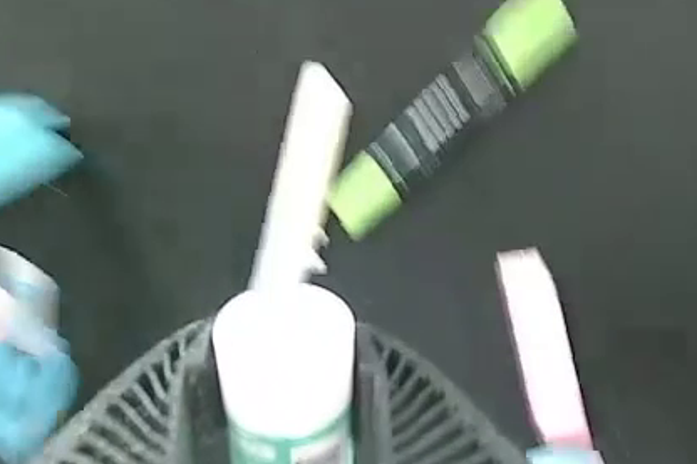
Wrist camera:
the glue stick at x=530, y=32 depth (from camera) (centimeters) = 31.7
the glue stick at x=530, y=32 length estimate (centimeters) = 13.1
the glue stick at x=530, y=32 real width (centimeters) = 2.7
